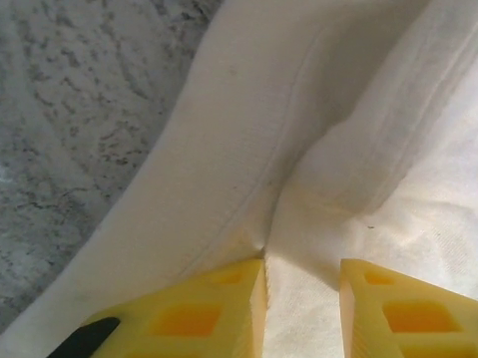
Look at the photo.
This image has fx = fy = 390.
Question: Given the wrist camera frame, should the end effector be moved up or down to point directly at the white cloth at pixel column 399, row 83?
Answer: up

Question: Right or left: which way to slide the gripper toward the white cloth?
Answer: right

